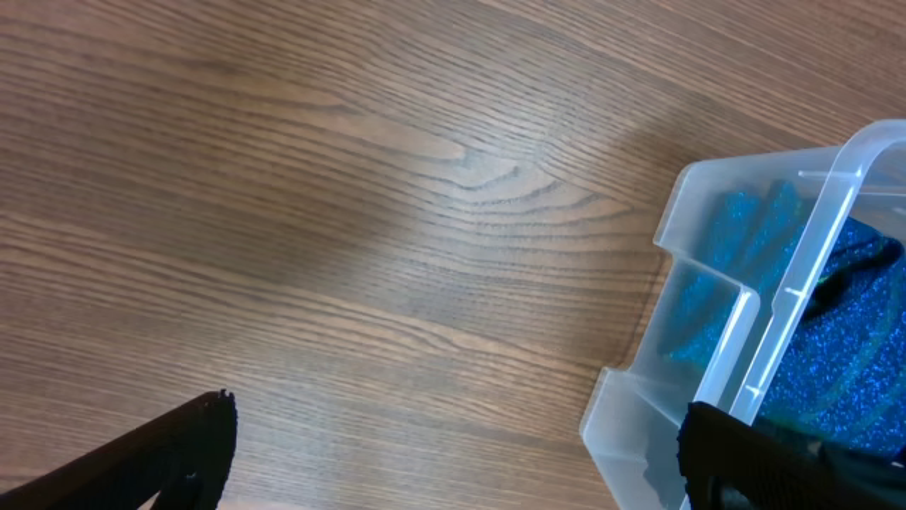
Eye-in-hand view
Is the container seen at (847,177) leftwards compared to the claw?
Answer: No
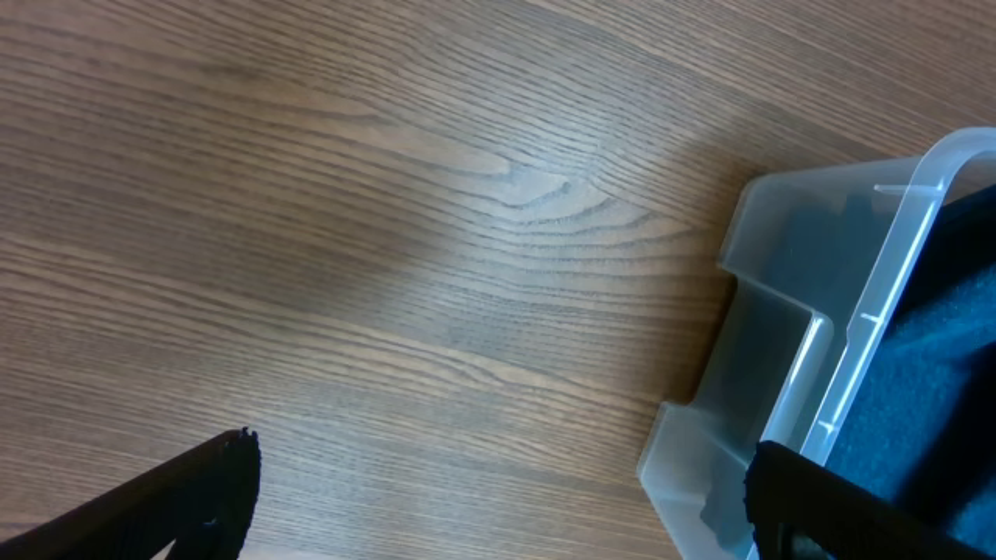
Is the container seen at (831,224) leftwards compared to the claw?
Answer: No
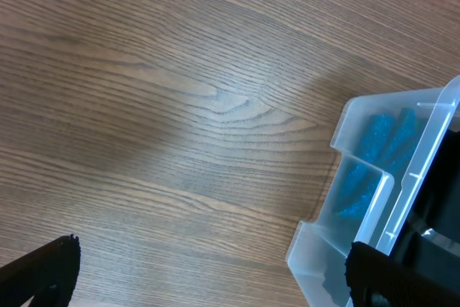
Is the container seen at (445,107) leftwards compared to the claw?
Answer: No
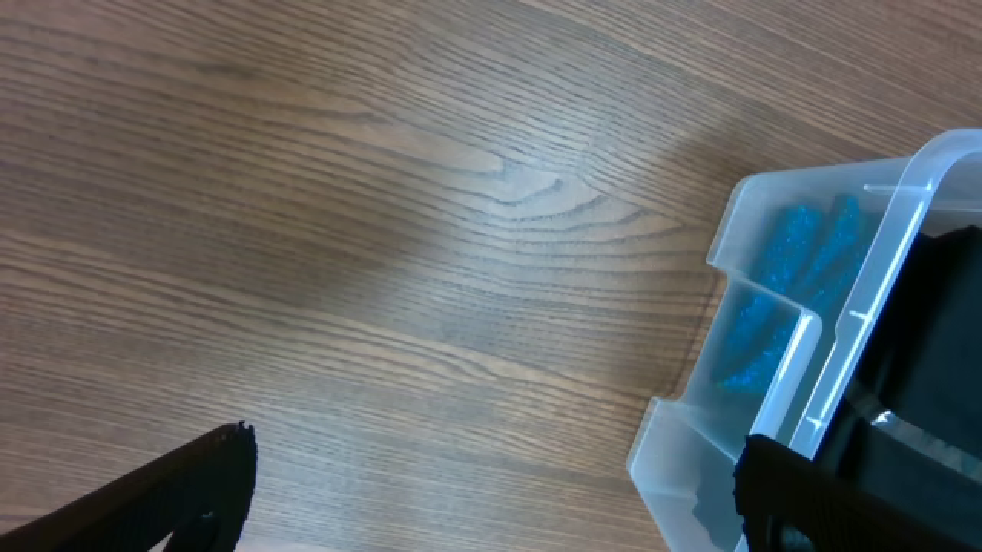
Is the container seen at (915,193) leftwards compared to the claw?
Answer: No
